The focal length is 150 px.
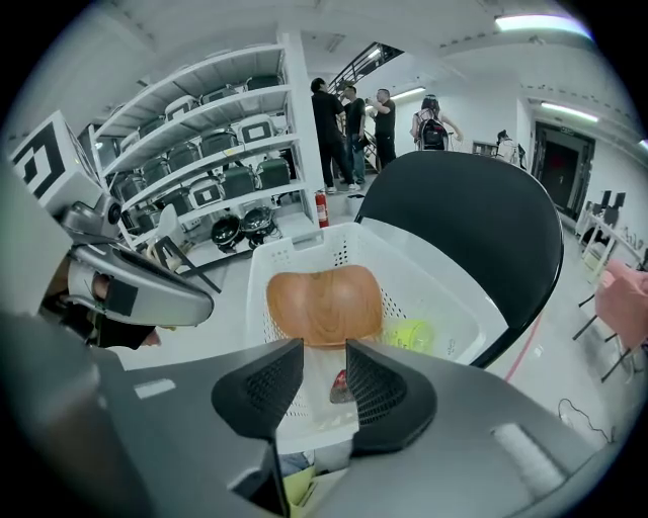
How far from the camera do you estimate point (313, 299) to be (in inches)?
14.76

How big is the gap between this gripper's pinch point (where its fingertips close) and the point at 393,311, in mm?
230

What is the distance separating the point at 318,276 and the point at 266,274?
133mm

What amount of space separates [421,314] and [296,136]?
4.706ft

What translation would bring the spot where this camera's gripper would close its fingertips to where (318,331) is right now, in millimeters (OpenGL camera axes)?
(-5, -91, -203)

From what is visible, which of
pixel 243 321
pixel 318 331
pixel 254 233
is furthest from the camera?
pixel 254 233

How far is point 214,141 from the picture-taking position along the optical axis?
0.879m

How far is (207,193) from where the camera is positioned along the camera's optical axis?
113.1 centimetres

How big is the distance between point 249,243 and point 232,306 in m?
0.600

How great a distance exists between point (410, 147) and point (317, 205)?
4.209 metres

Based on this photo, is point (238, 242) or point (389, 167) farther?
point (238, 242)

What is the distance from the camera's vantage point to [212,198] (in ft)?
3.855

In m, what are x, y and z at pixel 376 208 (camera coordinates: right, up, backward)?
(0.136, 0.144, -0.378)

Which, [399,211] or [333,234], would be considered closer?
[399,211]

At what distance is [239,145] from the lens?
0.997 meters

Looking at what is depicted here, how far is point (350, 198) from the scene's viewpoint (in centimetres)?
195.1

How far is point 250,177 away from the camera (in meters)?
1.167

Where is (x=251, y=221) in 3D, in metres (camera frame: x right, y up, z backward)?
(-0.721, 0.424, -1.411)

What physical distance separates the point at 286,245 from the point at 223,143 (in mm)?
1320

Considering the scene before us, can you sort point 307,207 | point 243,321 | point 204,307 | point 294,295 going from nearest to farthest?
point 204,307 < point 294,295 < point 243,321 < point 307,207

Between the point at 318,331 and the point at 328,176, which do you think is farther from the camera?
the point at 328,176

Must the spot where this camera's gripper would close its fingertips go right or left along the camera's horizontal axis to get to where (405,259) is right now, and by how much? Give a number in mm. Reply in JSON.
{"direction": "right", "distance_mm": 139}

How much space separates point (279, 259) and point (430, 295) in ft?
1.028

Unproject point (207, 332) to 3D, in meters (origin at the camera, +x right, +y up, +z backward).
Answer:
(-0.856, -0.502, -0.905)

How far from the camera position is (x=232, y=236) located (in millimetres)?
1387

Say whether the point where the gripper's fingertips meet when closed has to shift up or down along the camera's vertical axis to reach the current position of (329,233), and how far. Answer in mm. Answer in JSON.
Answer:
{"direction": "up", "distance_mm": 127}

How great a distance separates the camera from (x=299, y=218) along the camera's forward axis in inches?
70.64
